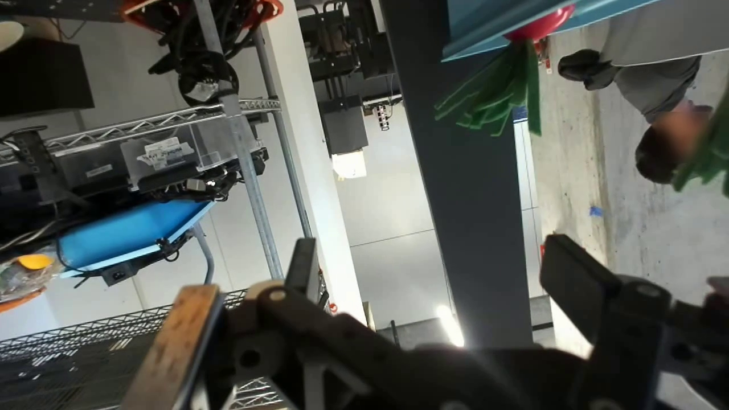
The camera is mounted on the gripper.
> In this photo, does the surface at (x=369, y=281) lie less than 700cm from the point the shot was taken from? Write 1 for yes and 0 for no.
1
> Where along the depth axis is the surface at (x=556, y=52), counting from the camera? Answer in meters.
The surface at (x=556, y=52) sits 2.011m from the camera.
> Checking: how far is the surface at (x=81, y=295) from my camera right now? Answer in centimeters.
Looking through the camera, the surface at (x=81, y=295) is about 210.3cm away.
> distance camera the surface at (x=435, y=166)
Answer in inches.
Along the camera's viewing axis, the surface at (x=435, y=166) is 12.8in out.
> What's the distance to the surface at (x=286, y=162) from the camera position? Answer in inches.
The distance between the lens and the surface at (x=286, y=162) is 51.6in.
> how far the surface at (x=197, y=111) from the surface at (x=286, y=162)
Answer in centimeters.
A straight line from the surface at (x=197, y=111) to the surface at (x=286, y=162) would be 49.6cm long.
